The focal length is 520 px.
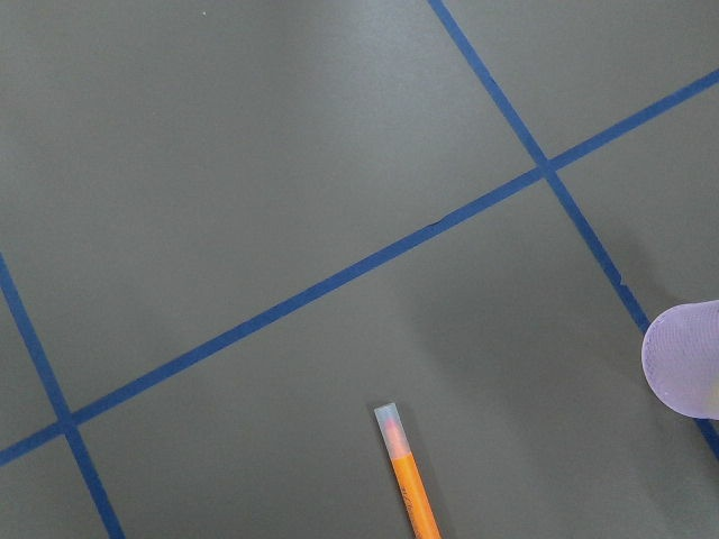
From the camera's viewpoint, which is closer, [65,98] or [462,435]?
[462,435]

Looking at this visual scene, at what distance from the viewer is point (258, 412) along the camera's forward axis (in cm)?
34.6

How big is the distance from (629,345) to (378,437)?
18.3 centimetres

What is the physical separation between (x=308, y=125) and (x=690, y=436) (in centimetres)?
33.8

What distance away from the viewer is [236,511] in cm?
33.9

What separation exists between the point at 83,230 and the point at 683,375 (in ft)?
1.30

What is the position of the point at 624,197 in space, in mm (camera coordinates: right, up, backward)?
(187, 53, -369)

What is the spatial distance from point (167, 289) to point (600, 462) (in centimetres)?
31.3

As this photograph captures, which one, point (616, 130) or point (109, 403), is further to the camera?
point (616, 130)

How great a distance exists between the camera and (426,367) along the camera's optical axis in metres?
0.35

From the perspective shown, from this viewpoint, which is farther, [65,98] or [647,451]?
[65,98]

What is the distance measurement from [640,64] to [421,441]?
1.034 feet

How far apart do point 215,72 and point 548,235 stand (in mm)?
264

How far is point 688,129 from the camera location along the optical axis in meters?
0.38

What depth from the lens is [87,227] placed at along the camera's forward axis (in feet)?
1.18

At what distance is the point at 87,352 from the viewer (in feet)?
1.15

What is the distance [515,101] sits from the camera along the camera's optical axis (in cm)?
37.6

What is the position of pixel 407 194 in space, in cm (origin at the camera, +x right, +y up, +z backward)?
(3.3, 5.4, -36.6)

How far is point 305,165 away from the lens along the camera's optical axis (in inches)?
14.47

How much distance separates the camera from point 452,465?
0.34 metres

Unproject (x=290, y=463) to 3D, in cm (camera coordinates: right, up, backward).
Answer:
(-4.5, -12.6, -34.3)
